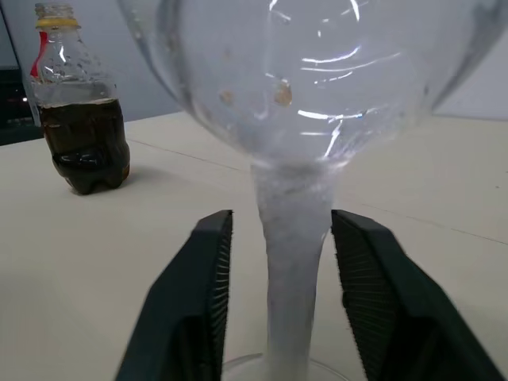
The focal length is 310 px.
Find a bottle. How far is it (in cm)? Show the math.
Position in the image: (75, 91)
Opposite edges: (36, 105), (115, 87)
Size in pixels = √((115 - 36)² + (105 - 87)²) = 81 px
True size ≈ 6.8 cm
Depth = focal length · true size / size in pixels = 310 · 6.8 / 81 = 26.0 cm
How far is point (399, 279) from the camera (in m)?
0.063
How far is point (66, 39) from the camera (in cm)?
26.0
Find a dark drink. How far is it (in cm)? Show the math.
Position in the image: (83, 132)
Opposite edges: (78, 104), (95, 186)
Size in pixels = √((95 - 78)² + (186 - 104)²) = 84 px
True size ≈ 7.4 cm
Depth = focal length · true size / size in pixels = 310 · 7.4 / 84 = 27.3 cm
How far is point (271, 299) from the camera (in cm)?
9.3
